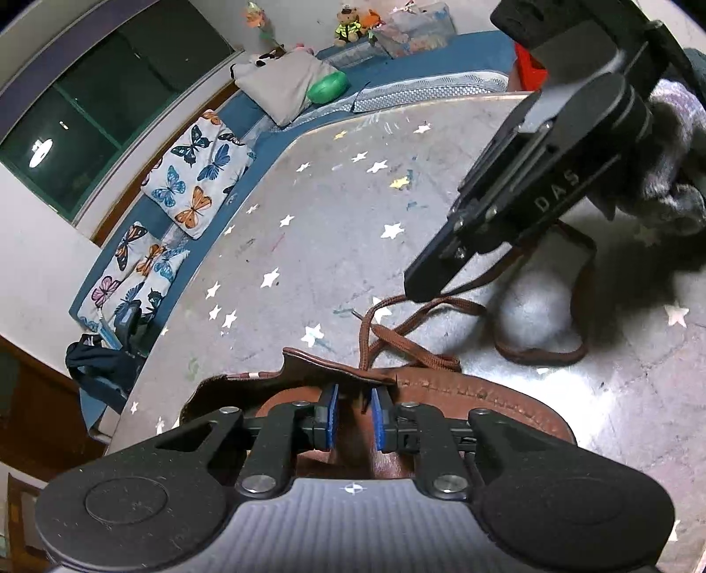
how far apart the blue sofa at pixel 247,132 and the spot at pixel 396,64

0.968 meters

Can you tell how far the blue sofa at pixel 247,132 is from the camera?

1.718 meters

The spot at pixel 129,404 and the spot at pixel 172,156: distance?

1.533 meters

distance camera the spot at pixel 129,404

0.403 meters

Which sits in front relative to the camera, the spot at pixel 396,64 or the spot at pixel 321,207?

The spot at pixel 321,207

